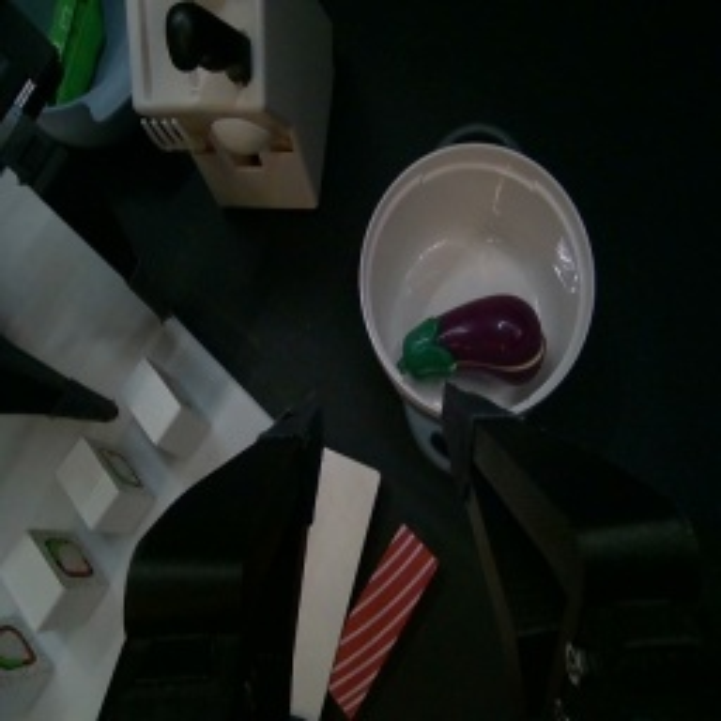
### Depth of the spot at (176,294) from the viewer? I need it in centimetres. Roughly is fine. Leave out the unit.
30

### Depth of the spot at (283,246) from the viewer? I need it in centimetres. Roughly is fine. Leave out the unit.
30

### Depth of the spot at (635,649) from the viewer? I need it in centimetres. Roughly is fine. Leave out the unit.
7

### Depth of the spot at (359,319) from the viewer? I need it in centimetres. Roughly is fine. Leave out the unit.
27

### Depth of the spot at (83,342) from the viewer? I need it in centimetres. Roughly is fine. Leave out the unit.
30

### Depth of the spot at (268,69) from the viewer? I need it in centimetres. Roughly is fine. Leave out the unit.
20

